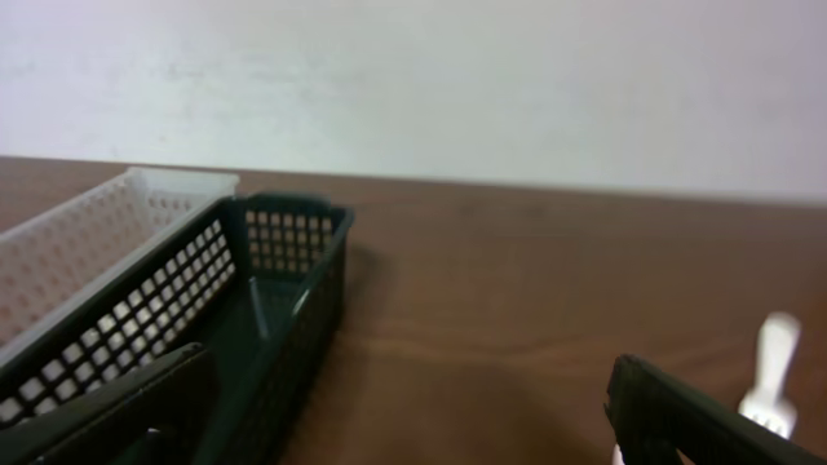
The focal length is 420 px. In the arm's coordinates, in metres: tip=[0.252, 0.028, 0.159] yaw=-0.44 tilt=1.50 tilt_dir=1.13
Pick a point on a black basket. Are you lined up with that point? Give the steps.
Black basket: pixel (279, 297)
Spot straight below the gripper: below the picture
Error right in the picture ≈ -0.127 m
Error up in the picture ≈ 0.237 m
Picture right, in the arm's axes = (cos(yaw), sin(yaw)) = (cos(-0.44), sin(-0.44)) = (0.905, -0.426)
Picture up, in the arm's axes = (-sin(yaw), cos(yaw)) = (0.426, 0.905)
Move = error right × picture right + error up × picture up = -0.127 × (0.905, -0.426) + 0.237 × (0.426, 0.905) = (-0.014, 0.269) m
Goal = tip + move = (0.252, 0.028) + (-0.014, 0.269) = (0.238, 0.297) m
Length of the move = √((-0.014)² + 0.269²) = 0.269 m
Lined up (within 0.02 m)? 0.269 ≥ 0.02, so no
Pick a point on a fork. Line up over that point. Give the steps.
Fork: pixel (773, 375)
Spot straight below the gripper: below the picture
Error right in the picture ≈ 0.266 m
Error up in the picture ≈ 0.158 m
Picture right, in the arm's axes = (cos(yaw), sin(yaw)) = (cos(-0.44), sin(-0.44)) = (0.905, -0.426)
Picture up, in the arm's axes = (-sin(yaw), cos(yaw)) = (0.426, 0.905)
Move = error right × picture right + error up × picture up = 0.266 × (0.905, -0.426) + 0.158 × (0.426, 0.905) = (0.308, 0.030) m
Goal = tip + move = (0.252, 0.028) + (0.308, 0.030) = (0.560, 0.058) m
Length of the move = √(0.308² + 0.030²) = 0.309 m
Lined up before the move (within 0.02 m)? 0.309 ≥ 0.02, so no
